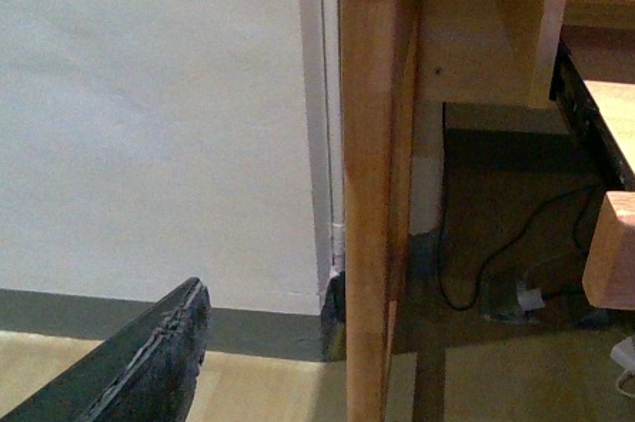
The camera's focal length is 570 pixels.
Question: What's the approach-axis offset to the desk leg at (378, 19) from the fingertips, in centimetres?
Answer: 30.0 centimetres

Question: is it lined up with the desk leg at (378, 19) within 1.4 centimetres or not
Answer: no

